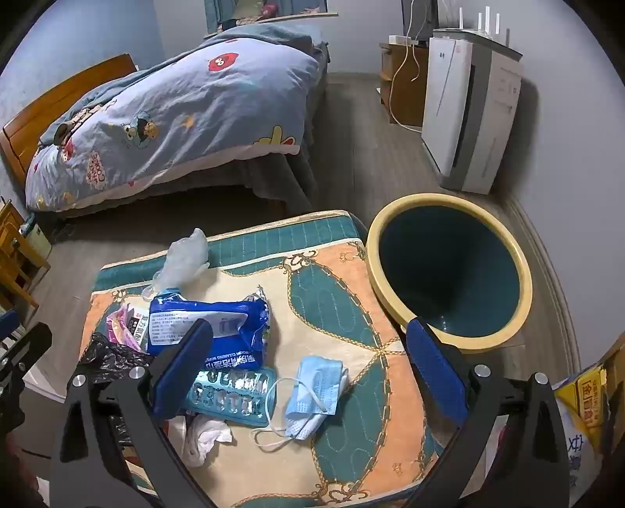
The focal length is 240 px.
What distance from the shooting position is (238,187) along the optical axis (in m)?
0.86

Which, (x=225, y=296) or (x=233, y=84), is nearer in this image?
(x=225, y=296)

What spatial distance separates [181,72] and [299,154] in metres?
0.40

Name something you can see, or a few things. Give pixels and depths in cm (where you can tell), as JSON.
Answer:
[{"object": "bin", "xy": [449, 269], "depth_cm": 42.1}, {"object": "patterned mat", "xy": [332, 308], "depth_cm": 28.2}, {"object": "face mask", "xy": [312, 395], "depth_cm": 19.2}, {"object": "white appliance", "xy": [468, 113], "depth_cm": 53.4}, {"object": "blue wipes pack", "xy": [211, 328]}]

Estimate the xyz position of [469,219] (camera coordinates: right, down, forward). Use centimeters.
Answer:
(27.2, -6.1, 33.9)

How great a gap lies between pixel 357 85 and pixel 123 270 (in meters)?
2.47

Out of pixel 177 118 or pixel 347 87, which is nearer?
pixel 177 118

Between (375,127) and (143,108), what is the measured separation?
3.685 feet

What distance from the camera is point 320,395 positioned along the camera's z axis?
19.9 cm

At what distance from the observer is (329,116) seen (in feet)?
4.26

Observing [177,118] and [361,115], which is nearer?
[177,118]

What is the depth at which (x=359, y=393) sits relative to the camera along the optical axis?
21.7cm

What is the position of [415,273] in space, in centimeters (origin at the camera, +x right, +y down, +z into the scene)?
(21.7, 3.6, 45.7)

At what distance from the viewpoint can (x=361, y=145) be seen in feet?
3.34

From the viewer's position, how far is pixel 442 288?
0.46 m

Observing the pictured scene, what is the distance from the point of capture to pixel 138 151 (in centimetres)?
52.6

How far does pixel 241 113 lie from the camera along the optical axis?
15.80 inches

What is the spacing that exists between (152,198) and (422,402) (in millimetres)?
1171
